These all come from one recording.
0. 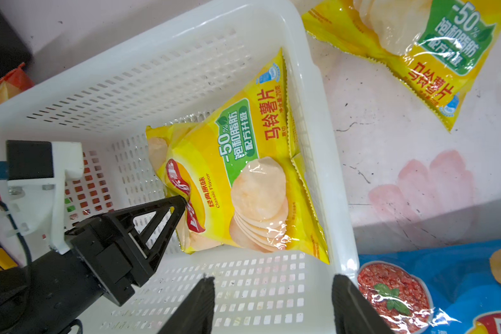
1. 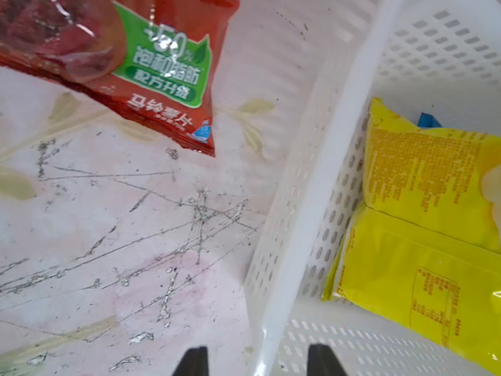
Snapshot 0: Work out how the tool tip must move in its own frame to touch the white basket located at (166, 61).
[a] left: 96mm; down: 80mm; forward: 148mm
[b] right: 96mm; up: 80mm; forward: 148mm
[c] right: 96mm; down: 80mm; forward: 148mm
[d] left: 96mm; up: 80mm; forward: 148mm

[d]

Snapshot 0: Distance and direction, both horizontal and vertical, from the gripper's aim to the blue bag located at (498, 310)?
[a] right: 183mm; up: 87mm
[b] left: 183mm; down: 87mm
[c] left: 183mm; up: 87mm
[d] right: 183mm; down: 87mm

[d]

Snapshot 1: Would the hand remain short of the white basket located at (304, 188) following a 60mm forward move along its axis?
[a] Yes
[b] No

[a]

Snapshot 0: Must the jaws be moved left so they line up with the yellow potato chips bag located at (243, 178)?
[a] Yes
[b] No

[a]

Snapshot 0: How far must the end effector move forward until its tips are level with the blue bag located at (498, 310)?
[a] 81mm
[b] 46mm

[b]

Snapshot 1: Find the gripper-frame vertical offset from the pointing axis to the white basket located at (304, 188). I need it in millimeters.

Up: 1mm

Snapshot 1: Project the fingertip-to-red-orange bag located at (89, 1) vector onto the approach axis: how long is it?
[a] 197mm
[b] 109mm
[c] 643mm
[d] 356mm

[b]

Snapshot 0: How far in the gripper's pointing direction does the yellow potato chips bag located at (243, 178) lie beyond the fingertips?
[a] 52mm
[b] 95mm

[b]

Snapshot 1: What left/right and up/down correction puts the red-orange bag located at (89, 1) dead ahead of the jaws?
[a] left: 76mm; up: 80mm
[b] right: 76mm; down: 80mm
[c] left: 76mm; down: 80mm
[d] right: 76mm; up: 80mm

[a]

